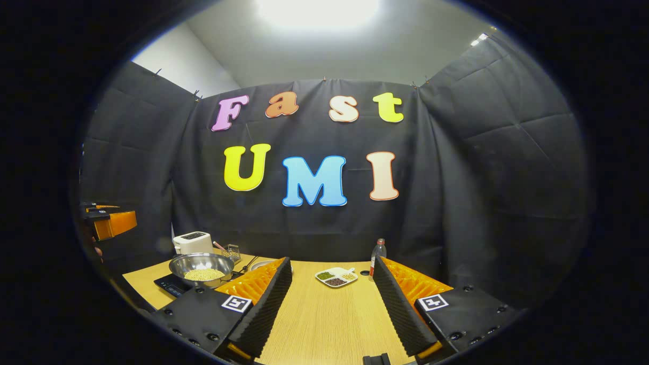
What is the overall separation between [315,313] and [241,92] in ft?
5.17

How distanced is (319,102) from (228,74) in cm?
220.3

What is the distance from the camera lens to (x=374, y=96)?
3.295 feet

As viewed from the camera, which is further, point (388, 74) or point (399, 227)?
point (388, 74)

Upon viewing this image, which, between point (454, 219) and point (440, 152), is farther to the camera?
point (440, 152)

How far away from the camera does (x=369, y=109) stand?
98.6 cm

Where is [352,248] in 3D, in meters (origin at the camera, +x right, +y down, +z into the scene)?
(0.151, 0.411, 0.879)

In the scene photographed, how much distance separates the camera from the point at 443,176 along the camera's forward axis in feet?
2.45

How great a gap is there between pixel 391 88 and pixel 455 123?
60.9cm

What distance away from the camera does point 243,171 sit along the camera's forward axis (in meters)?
0.97

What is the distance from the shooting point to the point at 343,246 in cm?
88.4

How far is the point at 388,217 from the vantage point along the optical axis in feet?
2.91

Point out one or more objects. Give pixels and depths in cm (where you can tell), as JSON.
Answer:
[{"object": "bottle", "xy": [377, 256]}, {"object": "divided dish", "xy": [336, 277], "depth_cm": 63.8}]

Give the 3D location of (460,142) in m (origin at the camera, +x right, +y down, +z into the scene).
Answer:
(0.655, -0.229, 0.621)

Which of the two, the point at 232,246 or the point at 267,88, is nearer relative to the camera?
the point at 232,246

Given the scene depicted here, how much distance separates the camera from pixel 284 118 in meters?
1.01

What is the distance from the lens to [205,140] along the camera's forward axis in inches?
38.41

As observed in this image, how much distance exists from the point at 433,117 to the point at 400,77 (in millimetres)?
1702
